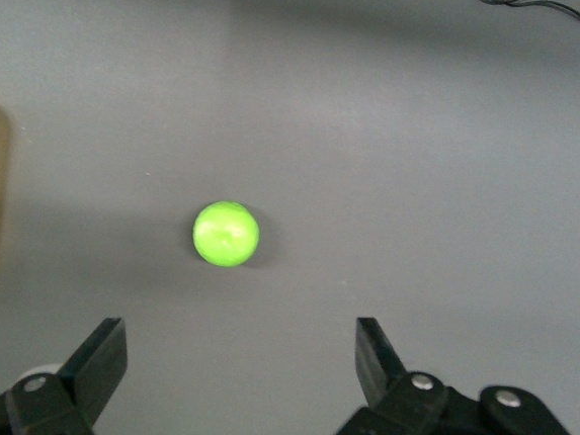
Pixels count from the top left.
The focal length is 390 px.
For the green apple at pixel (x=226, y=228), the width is 7.4 cm.
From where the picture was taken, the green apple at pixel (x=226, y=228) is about 43.2 cm away.
